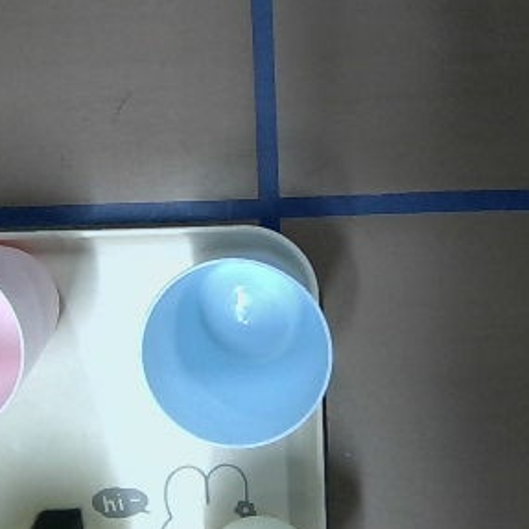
How far off is the blue cup seen at x=235, y=334 from whoever took this picture? In centimeters, please. Round it. Number only.
41
check: width of the blue cup seen at x=235, y=334 < 10 cm? Yes or no?
Yes
